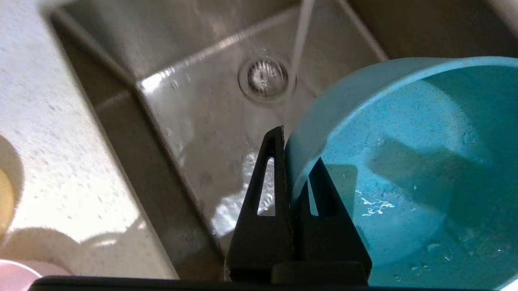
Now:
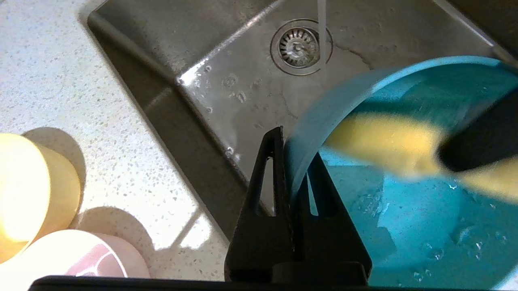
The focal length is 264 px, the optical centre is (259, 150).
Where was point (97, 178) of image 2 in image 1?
[37, 195]
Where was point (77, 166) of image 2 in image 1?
[13, 178]
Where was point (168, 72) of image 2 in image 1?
[130, 77]
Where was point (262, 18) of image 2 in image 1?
[235, 43]
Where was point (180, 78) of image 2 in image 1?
[141, 84]
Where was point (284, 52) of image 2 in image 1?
[251, 80]
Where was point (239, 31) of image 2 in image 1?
[210, 49]
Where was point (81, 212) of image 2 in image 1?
[9, 231]
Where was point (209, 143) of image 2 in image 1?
[164, 158]
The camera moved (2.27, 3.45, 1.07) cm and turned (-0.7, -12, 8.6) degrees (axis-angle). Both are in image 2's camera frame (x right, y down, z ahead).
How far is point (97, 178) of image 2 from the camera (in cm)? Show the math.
Same point in image 1: (37, 195)
Lens distortion: small
With the camera's turn undone = (37, 195) rotated by (0.7, 12, -8.6) degrees = (126, 211)
Shift in y = 211 - 178 = 33 px
Pixels from centre = 211 - 150 = 61 px
Depth = (focal length × move down - pixels from centre × move ahead) / shift = (264 × 3.45 - 61 × 1.07) / 33 = (910.8 - 65.27) / 33 = 845.53 / 33 = 25.6 cm
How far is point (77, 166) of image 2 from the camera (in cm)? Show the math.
Same point in image 1: (13, 178)
Lens distortion: small
With the camera's turn undone = (13, 178) rotated by (0.7, 12, -8.6) degrees = (106, 198)
Shift in y = 198 - 166 = 32 px
Pixels from centre = 198 - 150 = 48 px
Depth = (focal length × move down - pixels from centre × move ahead) / shift = (264 × 3.45 - 48 × 1.07) / 32 = (910.8 - 51.36) / 32 = 859.44 / 32 = 26.9 cm
